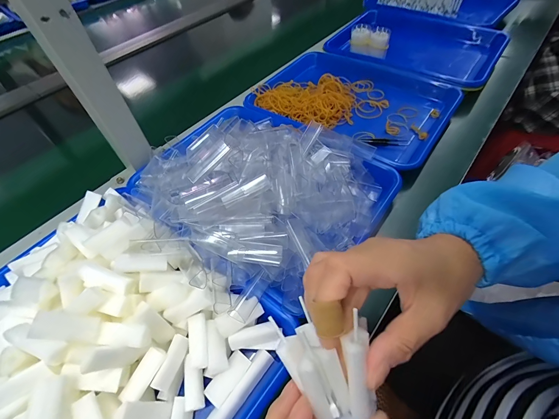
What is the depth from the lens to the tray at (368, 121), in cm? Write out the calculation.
Edge pixels: (292, 61), (435, 144)
Real size across the view ≈ 30.3 cm
Size in pixels = √((435 − 292)² + (144 − 61)²) = 165 px
Focal length ≈ 280 px
Distance from the camera = focal length × real size ÷ size in pixels = 280 × 30.3 ÷ 165 = 51.4 cm
